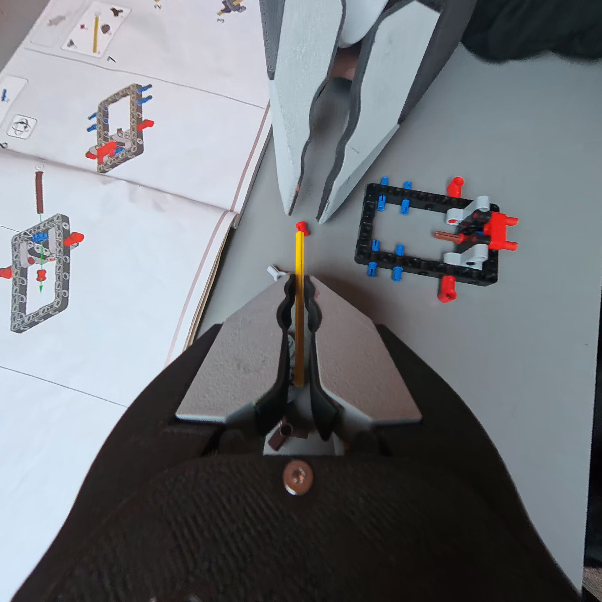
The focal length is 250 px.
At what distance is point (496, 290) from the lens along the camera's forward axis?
16.6cm

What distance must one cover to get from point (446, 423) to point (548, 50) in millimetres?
321

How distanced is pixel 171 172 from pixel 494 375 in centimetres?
24.4

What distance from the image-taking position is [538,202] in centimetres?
18.1

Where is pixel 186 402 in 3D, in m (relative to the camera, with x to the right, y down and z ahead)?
(-0.031, 0.027, 0.068)

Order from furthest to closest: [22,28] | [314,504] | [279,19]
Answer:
[22,28] → [279,19] → [314,504]

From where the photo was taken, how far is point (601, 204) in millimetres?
183

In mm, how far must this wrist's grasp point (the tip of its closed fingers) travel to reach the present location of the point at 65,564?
131

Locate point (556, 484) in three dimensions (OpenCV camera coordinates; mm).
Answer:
(145, 104, 143)

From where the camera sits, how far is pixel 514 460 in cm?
14.5

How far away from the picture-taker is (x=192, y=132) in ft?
0.577

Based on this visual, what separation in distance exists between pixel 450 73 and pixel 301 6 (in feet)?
0.536

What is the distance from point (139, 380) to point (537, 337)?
24.3 centimetres

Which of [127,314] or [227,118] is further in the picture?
[227,118]

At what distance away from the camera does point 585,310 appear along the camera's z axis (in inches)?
6.53

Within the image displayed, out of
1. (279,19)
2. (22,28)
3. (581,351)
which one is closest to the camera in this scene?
(279,19)

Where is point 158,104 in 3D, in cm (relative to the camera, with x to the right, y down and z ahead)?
(-10.1, -14.0, 17.9)

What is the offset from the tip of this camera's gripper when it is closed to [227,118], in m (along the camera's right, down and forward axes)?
(-0.052, -0.115, 0.028)

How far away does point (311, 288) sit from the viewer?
11.9 centimetres

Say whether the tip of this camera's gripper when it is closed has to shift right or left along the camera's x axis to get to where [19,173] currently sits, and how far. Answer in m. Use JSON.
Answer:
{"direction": "left", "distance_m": 0.170}

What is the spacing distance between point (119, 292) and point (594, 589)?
4.111 ft

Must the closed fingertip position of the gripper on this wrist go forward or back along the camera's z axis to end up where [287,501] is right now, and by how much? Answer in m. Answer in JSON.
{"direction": "back", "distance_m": 0.106}

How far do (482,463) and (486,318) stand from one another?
13.5cm

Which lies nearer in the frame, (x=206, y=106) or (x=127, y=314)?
(x=127, y=314)

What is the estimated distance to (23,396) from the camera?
13.8 cm

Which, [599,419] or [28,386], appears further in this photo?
[599,419]

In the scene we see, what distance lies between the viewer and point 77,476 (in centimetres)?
13.2
